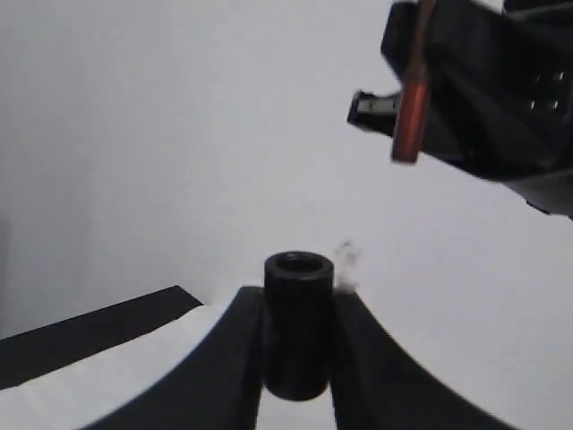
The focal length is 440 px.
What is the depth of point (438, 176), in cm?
56.8
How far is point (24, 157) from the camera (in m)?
0.925
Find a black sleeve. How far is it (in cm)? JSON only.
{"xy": [299, 336], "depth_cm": 10.4}
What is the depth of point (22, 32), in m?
0.881
